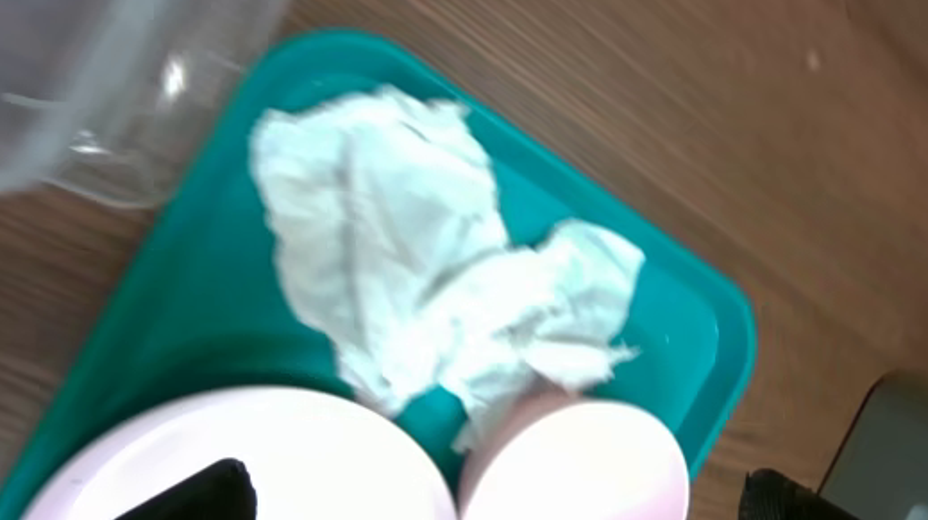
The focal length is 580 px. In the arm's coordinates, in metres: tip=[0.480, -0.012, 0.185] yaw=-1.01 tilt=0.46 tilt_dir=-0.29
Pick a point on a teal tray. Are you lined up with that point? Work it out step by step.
Teal tray: at (197, 331)
Going straight down, the gripper lands at: (356, 301)
Offset right in the image ≈ -0.066 m
Offset up in the image ≈ -0.011 m
Image right, in the arm's axes = (cos(yaw), sin(yaw)) = (cos(-1.01), sin(-1.01)) = (0.532, -0.847)
Image up, in the arm's axes = (-sin(yaw), cos(yaw)) = (0.847, 0.532)
Move = offset right × image right + offset up × image up = -0.066 × (0.532, -0.847) + (-0.011) × (0.847, 0.532) = (-0.044, 0.050) m
New position = tip + move = (0.480, -0.012) + (-0.044, 0.050) = (0.436, 0.038) m
Distance to move = √((-0.044)² + 0.050²) = 0.067 m
Lined up (within 0.02 m)? 0.067 ≥ 0.02, so no
